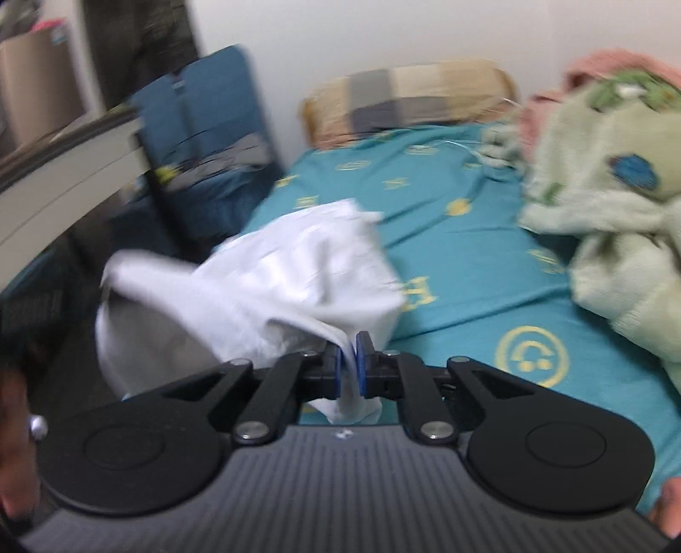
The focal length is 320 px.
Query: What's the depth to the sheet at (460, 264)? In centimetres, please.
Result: 37.4 cm
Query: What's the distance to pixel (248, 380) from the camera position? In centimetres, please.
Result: 8.5 cm
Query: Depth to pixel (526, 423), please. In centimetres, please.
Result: 5.3 cm
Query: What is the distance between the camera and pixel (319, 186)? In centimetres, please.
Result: 70.1 cm
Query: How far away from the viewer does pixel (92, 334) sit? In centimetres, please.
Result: 117.5 cm
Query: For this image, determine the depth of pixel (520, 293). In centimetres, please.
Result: 30.8 cm
